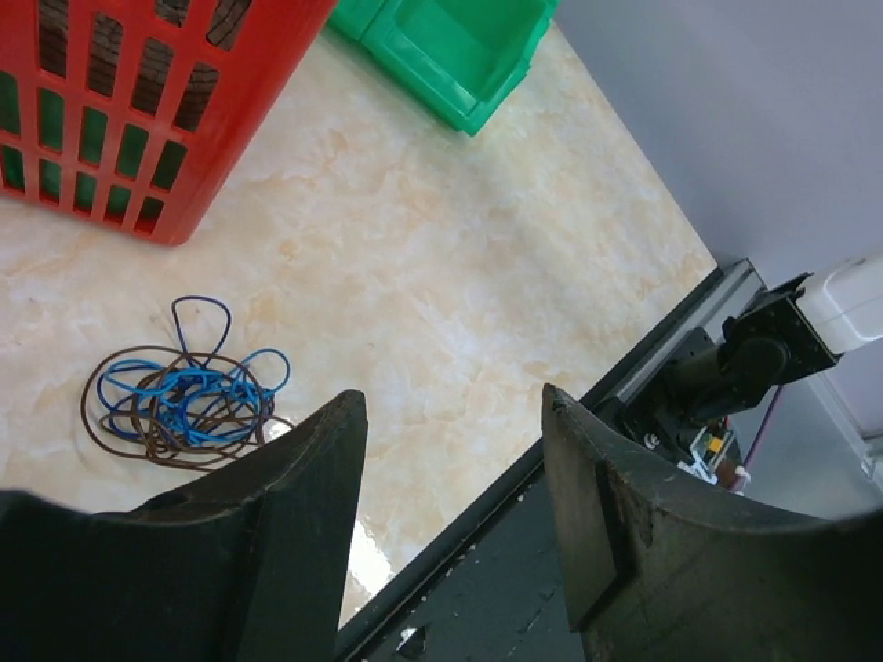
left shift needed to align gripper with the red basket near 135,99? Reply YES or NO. YES
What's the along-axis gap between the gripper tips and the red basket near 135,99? 11.6 centimetres
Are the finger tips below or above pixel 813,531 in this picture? above
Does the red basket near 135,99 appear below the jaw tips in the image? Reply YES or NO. NO
